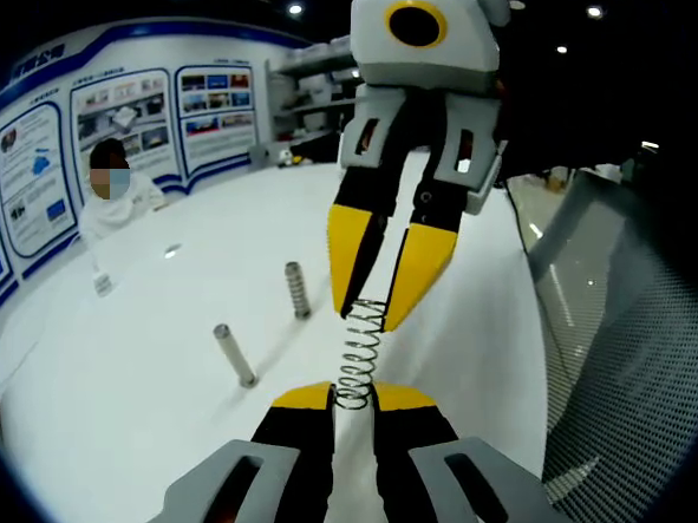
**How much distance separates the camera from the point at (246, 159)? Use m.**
2.43 m

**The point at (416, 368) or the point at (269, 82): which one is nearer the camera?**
the point at (416, 368)

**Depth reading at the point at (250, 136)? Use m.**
2.38 m

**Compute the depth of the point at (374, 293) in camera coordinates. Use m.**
0.27 m

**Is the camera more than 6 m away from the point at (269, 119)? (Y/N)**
N

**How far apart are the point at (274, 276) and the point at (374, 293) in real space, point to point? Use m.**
0.13 m

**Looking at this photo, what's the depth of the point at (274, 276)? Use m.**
0.31 m

